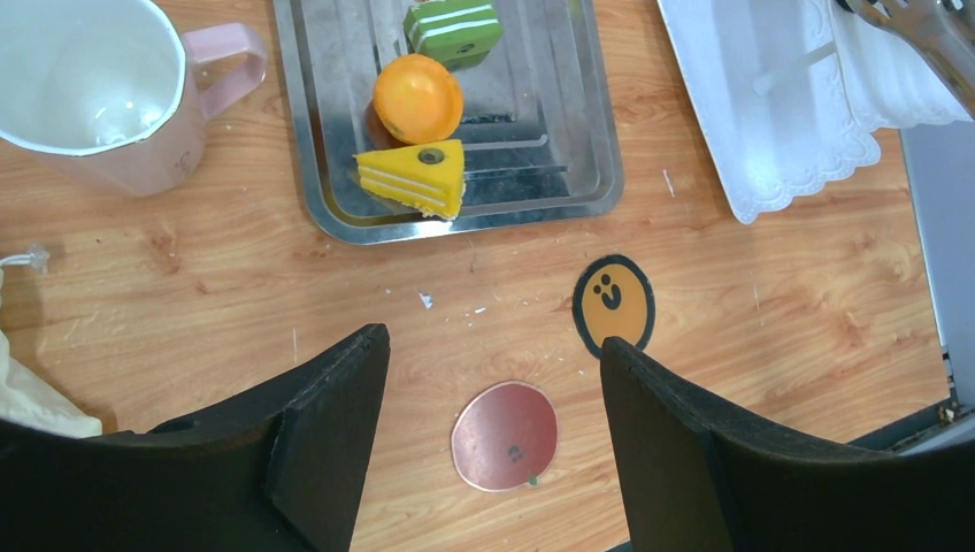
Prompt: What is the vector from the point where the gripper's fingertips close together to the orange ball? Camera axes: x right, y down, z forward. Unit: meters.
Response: (-0.053, -0.144, 0.188)

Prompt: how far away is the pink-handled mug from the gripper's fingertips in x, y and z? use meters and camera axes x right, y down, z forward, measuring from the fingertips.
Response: (-0.226, -0.118, 0.136)

